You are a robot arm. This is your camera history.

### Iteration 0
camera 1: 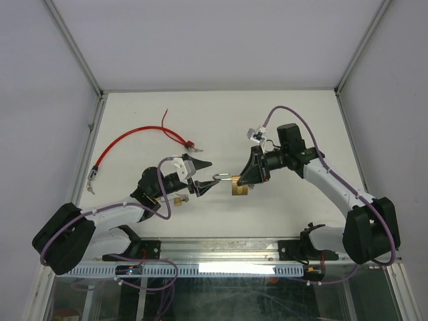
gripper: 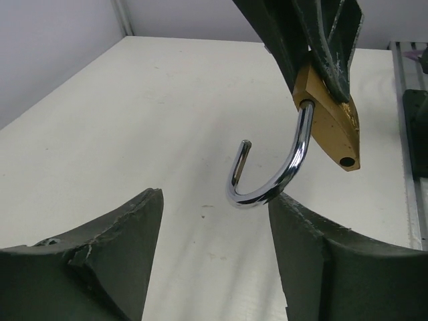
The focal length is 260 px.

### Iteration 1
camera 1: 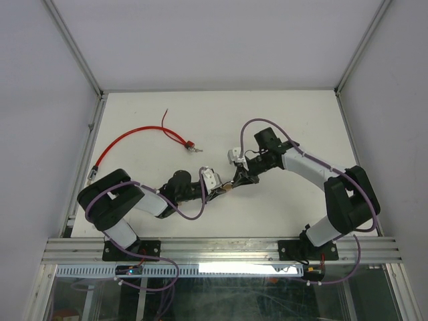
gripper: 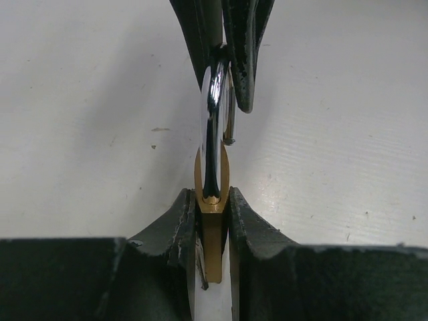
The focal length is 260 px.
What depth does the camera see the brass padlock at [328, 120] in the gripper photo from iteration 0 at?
I'd estimate 14.9 cm.

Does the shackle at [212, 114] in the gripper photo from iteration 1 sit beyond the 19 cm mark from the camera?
No

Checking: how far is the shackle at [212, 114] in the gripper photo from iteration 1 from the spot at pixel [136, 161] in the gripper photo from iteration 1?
They're about 12.8 cm apart.

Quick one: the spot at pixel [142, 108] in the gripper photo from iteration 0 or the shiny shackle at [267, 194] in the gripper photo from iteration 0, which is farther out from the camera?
The spot at pixel [142, 108] in the gripper photo from iteration 0.

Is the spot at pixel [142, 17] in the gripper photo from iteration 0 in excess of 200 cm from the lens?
No

